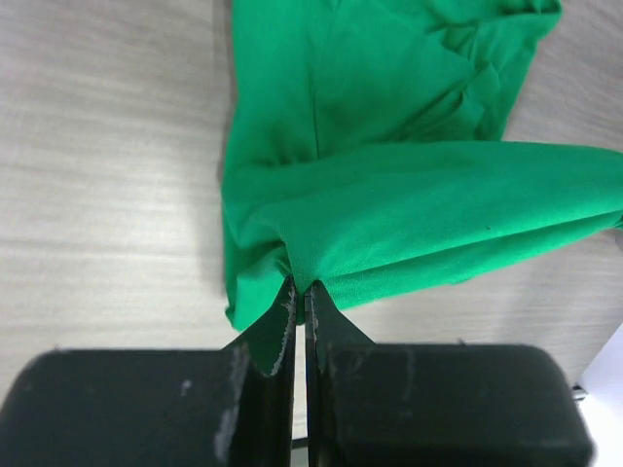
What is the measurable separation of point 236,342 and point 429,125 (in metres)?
0.237

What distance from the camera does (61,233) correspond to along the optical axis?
8.87 inches

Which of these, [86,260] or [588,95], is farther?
[588,95]

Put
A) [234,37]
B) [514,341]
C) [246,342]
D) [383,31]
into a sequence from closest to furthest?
[246,342] < [234,37] < [383,31] < [514,341]

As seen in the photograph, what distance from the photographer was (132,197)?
230mm

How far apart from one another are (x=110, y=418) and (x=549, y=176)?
217mm

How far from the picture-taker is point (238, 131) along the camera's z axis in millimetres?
228

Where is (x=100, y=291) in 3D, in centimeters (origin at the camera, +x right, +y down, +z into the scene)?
(-14.1, 3.7, 25.2)

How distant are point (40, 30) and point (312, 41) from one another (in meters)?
0.136

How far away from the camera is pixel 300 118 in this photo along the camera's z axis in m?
0.237

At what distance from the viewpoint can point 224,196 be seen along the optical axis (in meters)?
0.239

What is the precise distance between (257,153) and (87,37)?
0.102m

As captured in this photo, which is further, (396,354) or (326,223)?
(326,223)

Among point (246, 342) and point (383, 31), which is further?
point (383, 31)

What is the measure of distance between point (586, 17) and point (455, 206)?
0.789ft

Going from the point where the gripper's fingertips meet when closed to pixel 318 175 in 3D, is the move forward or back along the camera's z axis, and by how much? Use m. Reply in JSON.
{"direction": "forward", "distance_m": 0.081}

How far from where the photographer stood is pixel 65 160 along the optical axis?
0.207 m

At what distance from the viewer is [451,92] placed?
0.268 m

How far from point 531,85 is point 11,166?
355mm

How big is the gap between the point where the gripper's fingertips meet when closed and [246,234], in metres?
0.091

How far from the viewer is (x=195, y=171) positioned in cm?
23.6

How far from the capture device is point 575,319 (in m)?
0.533

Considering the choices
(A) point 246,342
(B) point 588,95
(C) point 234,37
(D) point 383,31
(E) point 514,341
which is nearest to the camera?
(A) point 246,342

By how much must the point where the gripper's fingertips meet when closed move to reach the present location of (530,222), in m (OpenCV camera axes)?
(0.111, -0.025, 0.039)

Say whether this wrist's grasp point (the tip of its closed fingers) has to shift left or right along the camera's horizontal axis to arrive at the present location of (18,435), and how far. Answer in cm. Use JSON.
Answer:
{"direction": "left", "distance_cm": 1.9}

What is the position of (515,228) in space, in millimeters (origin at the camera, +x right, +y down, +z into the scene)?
(100, -4, 187)

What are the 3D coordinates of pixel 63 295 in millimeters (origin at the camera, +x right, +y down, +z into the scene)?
(-161, 39, 244)
